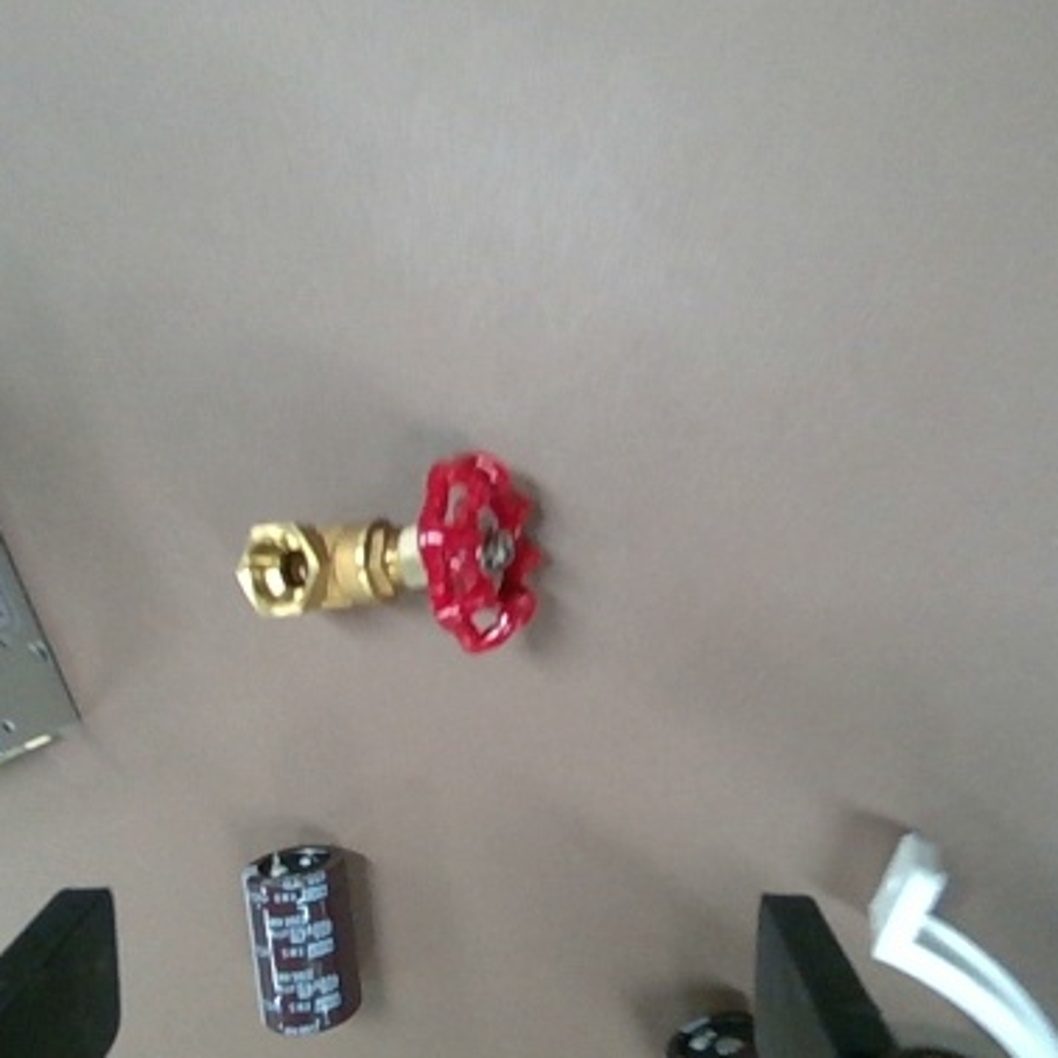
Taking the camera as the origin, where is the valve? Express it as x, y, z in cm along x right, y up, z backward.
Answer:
-2.4, -0.9, -28.4
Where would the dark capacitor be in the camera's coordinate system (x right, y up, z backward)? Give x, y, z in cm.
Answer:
-5.8, -11.3, -30.9
